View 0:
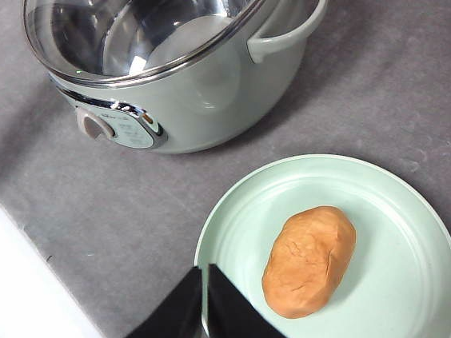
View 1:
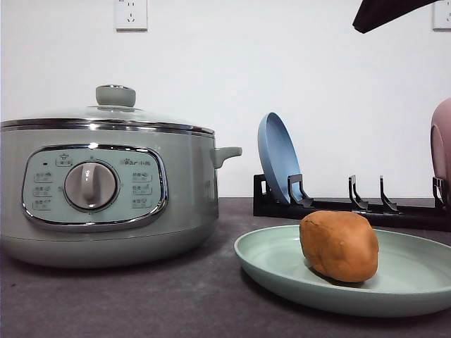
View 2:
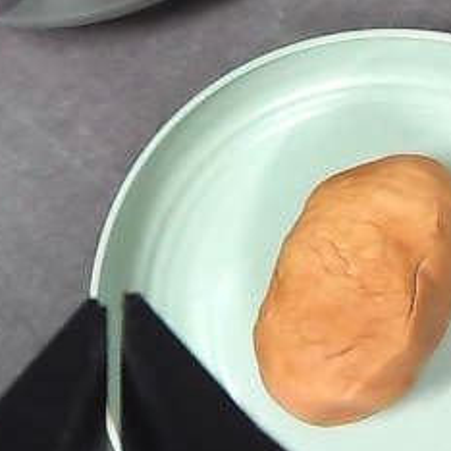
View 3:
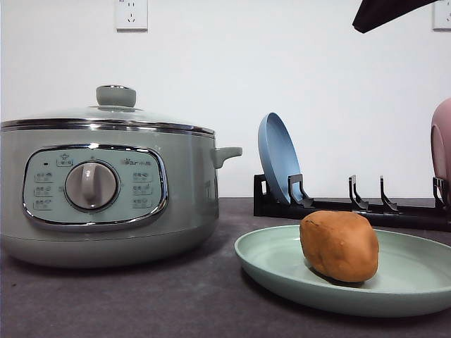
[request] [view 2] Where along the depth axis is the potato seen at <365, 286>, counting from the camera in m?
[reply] ~0.26 metres
